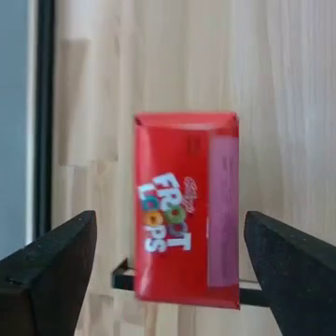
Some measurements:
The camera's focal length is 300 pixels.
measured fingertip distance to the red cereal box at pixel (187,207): 0.3 in.
